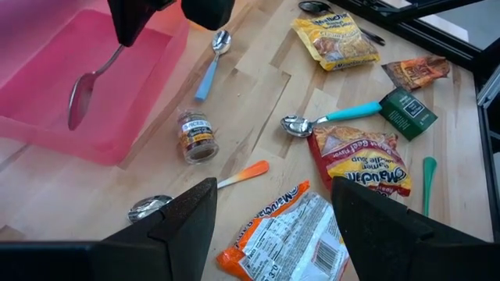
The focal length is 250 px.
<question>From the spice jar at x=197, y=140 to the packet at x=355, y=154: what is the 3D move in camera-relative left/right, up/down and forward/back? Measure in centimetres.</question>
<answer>19.3 cm right / 1.9 cm down / 3.9 cm forward</answer>
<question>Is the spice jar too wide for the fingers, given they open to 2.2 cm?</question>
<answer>Yep</answer>
